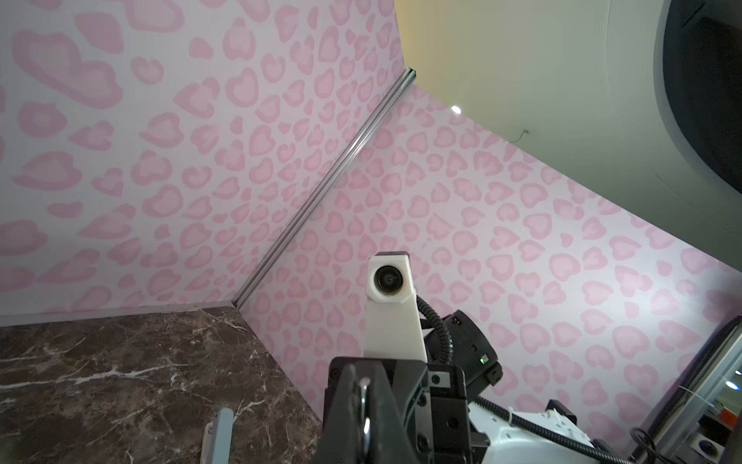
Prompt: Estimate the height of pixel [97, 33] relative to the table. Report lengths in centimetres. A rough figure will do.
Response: It's 42 centimetres up.

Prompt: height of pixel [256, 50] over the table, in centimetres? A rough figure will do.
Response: Its height is 57 centimetres.

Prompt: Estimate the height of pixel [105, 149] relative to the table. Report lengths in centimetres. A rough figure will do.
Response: It's 29 centimetres up.

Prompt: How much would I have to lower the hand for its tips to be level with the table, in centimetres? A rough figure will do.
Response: The drop is 42 centimetres.

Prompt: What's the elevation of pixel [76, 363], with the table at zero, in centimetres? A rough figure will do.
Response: Its height is 0 centimetres.

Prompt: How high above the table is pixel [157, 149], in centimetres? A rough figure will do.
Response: It's 33 centimetres up.

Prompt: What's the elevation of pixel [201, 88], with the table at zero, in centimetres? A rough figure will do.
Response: Its height is 45 centimetres.

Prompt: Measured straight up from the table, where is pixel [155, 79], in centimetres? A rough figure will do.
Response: Its height is 42 centimetres.

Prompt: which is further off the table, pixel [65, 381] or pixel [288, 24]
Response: It's pixel [288, 24].

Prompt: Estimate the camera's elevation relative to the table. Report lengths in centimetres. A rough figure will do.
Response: The camera is at 46 centimetres.

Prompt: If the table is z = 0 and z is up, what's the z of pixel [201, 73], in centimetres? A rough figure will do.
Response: It's 47 centimetres up.

